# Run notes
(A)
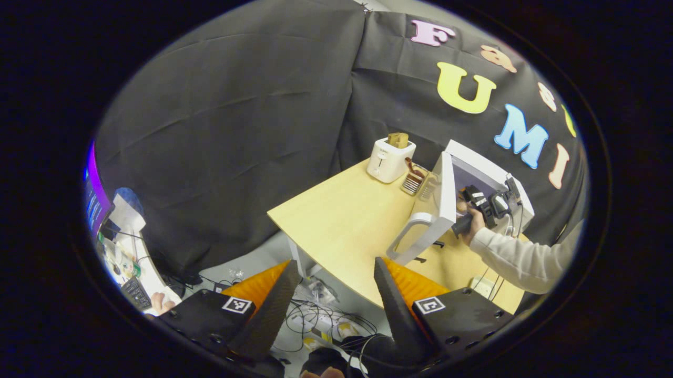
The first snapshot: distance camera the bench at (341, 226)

49.9 cm

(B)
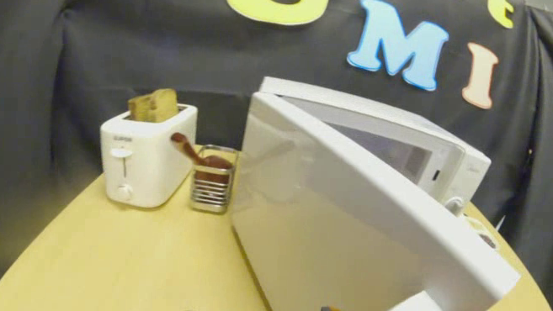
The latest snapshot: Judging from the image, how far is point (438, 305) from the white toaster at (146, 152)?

44.6 cm

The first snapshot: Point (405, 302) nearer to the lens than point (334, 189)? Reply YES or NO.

YES

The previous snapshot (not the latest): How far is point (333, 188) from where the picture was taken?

63.3 cm

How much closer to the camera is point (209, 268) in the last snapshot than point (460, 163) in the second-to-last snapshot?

10.1 cm

